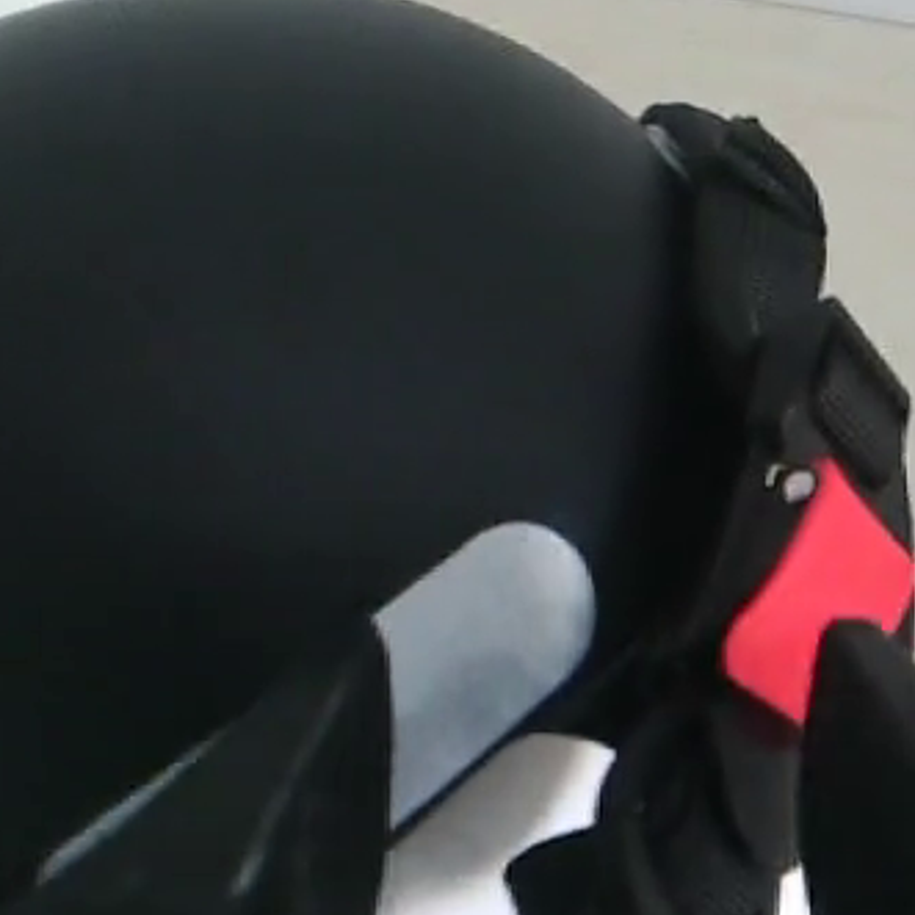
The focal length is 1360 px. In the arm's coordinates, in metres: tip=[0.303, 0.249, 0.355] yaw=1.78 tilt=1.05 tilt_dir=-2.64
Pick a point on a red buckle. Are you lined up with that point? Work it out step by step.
Red buckle: at (847, 568)
Going straight down, the gripper lands at: (741, 818)
Error right in the picture ≈ 0.013 m
Error up in the picture ≈ 0.028 m
Picture right, in the arm's axes = (cos(yaw), sin(yaw)) = (cos(1.78), sin(1.78)) = (-0.208, 0.978)
Picture up, in the arm's axes = (-sin(yaw), cos(yaw)) = (-0.978, -0.208)
Move = error right · picture right + error up · picture up = 0.013 · (-0.208, 0.978) + 0.028 · (-0.978, -0.208) = (-0.030, 0.007) m
Target = tip + move = (0.303, 0.249) + (-0.030, 0.007) = (0.273, 0.256) m
Length of the move = √((-0.030)² + 0.007²) = 0.031 m
Lined up (within 0.02 m)? 0.031 ≥ 0.02, so no
